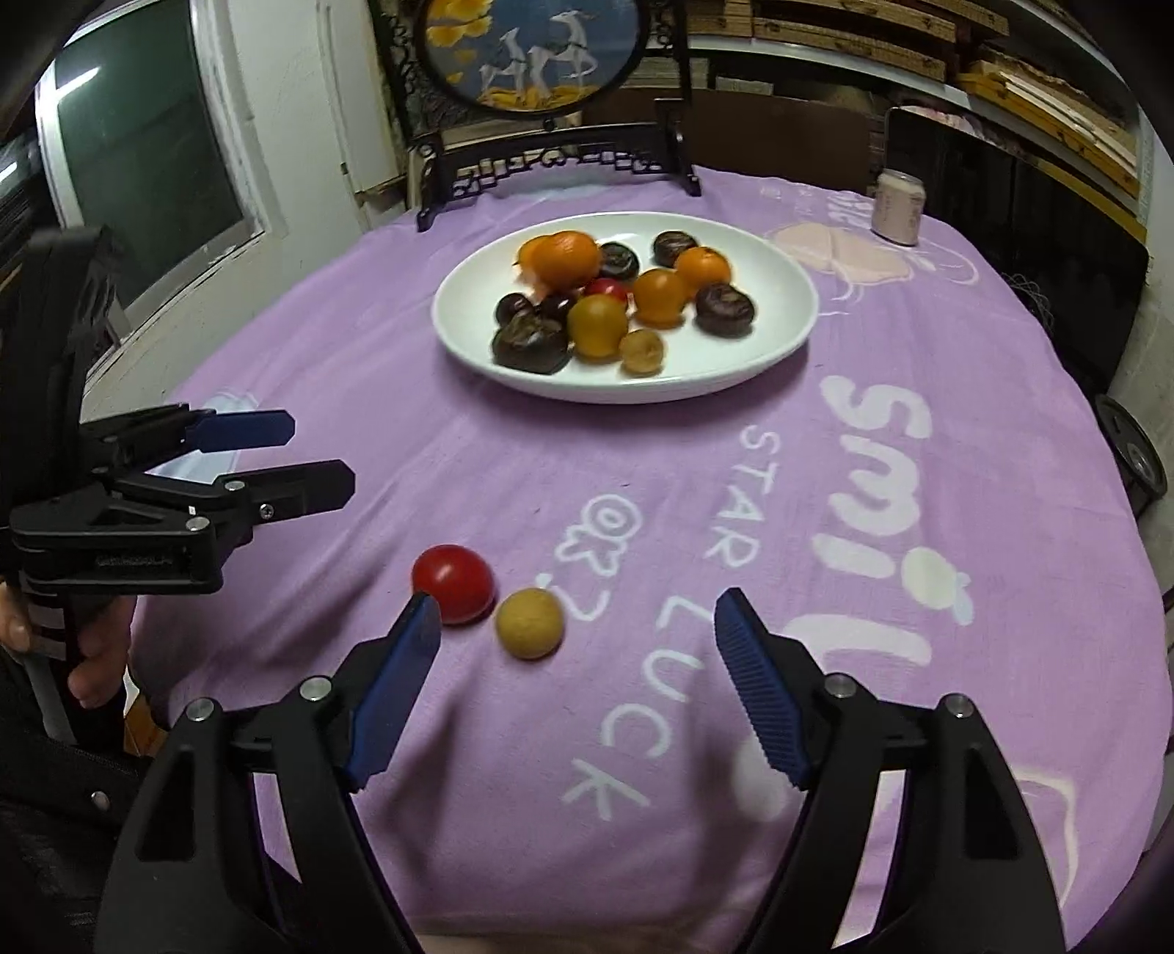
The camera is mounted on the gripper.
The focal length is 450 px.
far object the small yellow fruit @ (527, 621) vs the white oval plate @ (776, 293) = white oval plate
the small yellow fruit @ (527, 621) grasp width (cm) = 2.4
